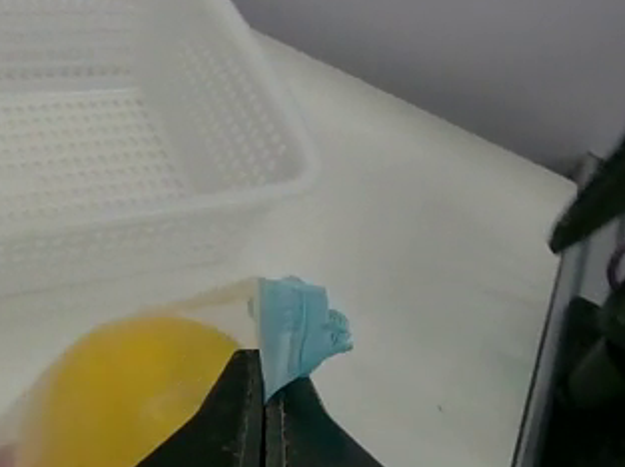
Work out whether pixel column 62, row 238 or pixel column 164, row 102 is the more distant one.
pixel column 164, row 102
Work out whether pixel column 594, row 352 or pixel column 430, row 230 is the more distant one.
pixel column 430, row 230
Work out whether pixel column 360, row 458 or pixel column 402, row 246 is the more distant one.
pixel column 402, row 246
